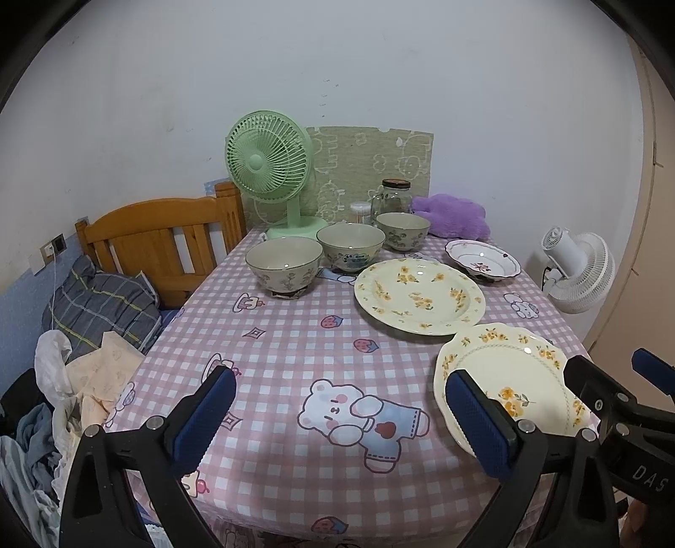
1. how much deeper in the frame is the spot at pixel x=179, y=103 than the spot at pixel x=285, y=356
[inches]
It's 8.1 inches deeper.
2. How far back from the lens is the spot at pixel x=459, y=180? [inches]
Roughly 25.5 inches.
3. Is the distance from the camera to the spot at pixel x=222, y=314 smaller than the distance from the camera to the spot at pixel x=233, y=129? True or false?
true
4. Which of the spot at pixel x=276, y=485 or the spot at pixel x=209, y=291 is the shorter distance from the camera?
The spot at pixel x=276, y=485 is nearer.
